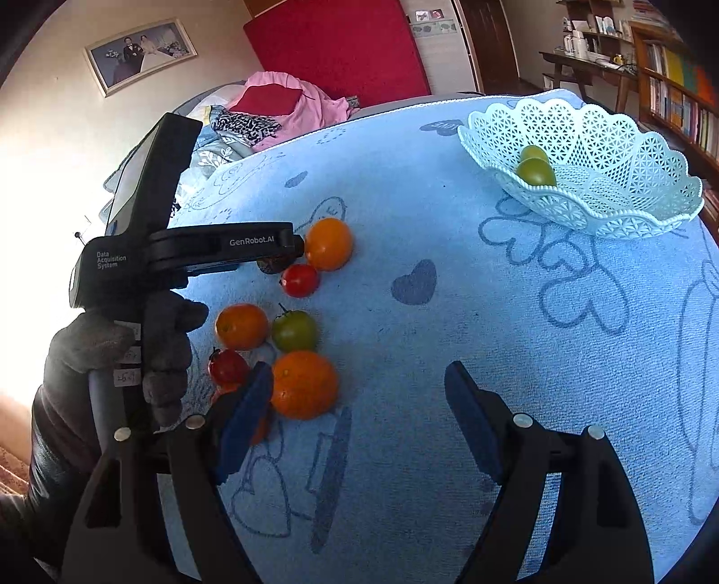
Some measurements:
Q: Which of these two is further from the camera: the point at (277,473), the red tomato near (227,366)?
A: The red tomato near (227,366) is further away.
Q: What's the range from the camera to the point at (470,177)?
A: Depth: 9.1in.
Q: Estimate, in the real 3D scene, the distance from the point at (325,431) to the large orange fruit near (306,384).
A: Just about 1.3in.
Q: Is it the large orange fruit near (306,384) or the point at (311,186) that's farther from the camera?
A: The point at (311,186) is more distant.
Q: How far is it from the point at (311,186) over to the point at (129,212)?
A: About 9.7in.
